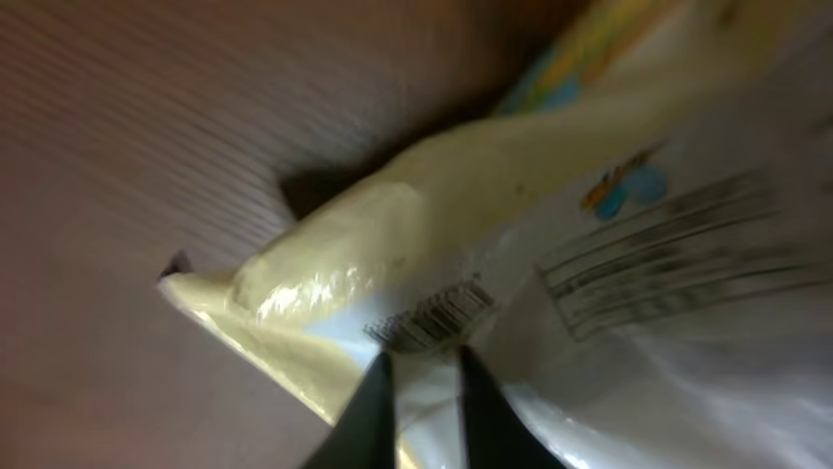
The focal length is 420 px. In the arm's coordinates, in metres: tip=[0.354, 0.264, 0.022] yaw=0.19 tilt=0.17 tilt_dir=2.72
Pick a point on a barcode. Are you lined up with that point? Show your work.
Barcode: pixel (411, 332)
Spot straight below the gripper: (420, 350)
Offset right in the image ≈ -0.002 m
Offset up in the image ≈ 0.004 m
Image right, in the arm's axes = (cos(yaw), sin(yaw)) = (cos(0.19), sin(0.19)) = (0.982, 0.189)
Image up, in the arm's axes = (-sin(yaw), cos(yaw)) = (-0.189, 0.982)
Move = offset right × image right + offset up × image up = -0.002 × (0.982, 0.189) + 0.004 × (-0.189, 0.982) = (-0.003, 0.004) m
Goal = tip + move = (0.354, 0.264) + (-0.003, 0.004) = (0.351, 0.268) m
Length of the move = √((-0.003)² + 0.004²) = 0.005 m
Lined up (within 0.02 m)? 0.005 < 0.02, so yes
